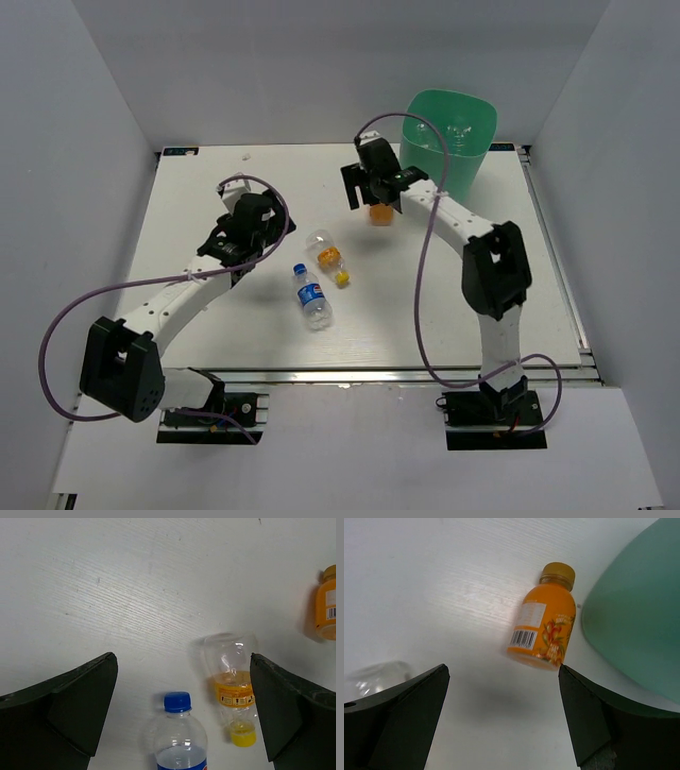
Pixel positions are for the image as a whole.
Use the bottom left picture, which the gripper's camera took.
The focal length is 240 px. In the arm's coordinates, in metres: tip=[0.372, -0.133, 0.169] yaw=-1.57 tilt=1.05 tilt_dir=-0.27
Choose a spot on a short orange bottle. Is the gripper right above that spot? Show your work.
Short orange bottle: pixel (335, 605)
Where the gripper would land: (134, 657)
Offset right in the image ≈ 0.275 m
Offset up in the image ≈ 0.076 m
Image right, in the arm's axes = (cos(yaw), sin(yaw)) = (cos(-1.57), sin(-1.57)) = (0.001, -1.000)
Image up, in the arm's axes = (-sin(yaw), cos(yaw)) = (1.000, 0.001)
Move = offset right × image right + offset up × image up = 0.275 × (0.001, -1.000) + 0.076 × (1.000, 0.001) = (0.076, -0.275) m
Target = tip + move = (0.372, -0.133) + (0.076, -0.275) = (0.448, -0.408) m
Length of the move = √(0.076² + (-0.275)²) = 0.285 m
Lined up (within 0.02 m)? 0.285 ≥ 0.02, so no
